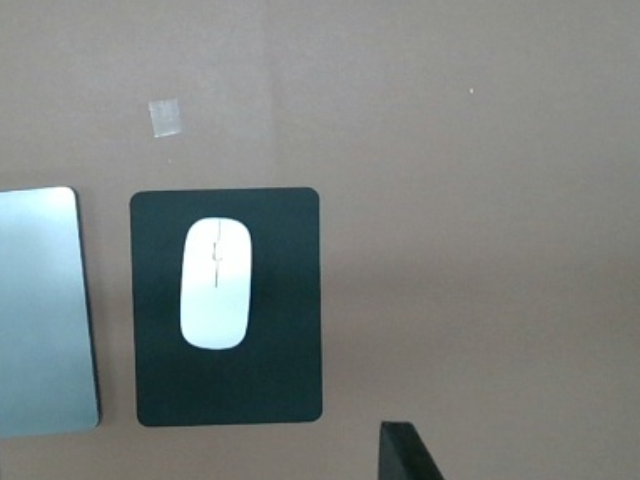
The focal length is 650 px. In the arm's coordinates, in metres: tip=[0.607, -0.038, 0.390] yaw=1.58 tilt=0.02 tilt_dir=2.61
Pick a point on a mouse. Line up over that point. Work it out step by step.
Mouse: pixel (216, 263)
Where the gripper would land: (215, 232)
Offset right in the picture ≈ 0.001 m
Offset up in the picture ≈ -0.025 m
Picture right, in the arm's axes = (cos(yaw), sin(yaw)) = (cos(1.58), sin(1.58)) = (-0.009, 1.000)
Picture up, in the arm's axes = (-sin(yaw), cos(yaw)) = (-1.000, -0.009)
Move = offset right · picture right + offset up · picture up = 0.001 · (-0.009, 1.000) + (-0.025) · (-1.000, -0.009) = (0.025, 0.001) m
Goal = tip + move = (0.607, -0.038) + (0.025, 0.001) = (0.632, -0.037) m
Distance to move = √(0.025² + 0.001²) = 0.025 m
Lined up already (within 0.02 m)? 0.025 ≥ 0.02, so no
